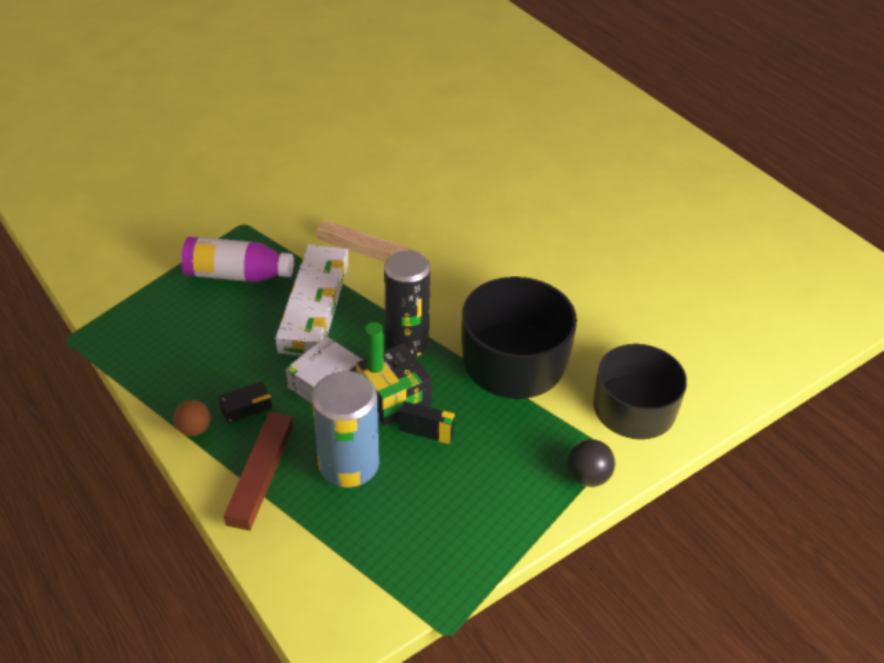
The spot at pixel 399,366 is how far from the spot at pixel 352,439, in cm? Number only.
15
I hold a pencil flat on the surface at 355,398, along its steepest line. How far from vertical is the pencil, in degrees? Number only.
90
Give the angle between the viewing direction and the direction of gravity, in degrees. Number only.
44
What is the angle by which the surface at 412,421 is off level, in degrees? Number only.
89
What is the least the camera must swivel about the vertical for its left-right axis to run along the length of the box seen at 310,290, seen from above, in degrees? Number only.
82
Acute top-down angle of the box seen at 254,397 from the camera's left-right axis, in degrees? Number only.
27
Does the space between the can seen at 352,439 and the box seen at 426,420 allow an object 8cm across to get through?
no
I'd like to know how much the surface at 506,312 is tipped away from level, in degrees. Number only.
84
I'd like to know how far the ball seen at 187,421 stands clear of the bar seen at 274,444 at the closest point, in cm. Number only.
6
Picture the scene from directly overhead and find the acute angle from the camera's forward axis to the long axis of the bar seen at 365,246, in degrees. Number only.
67
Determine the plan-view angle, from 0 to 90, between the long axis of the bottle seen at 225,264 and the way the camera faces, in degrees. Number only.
85
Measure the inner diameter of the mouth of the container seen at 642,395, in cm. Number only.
10
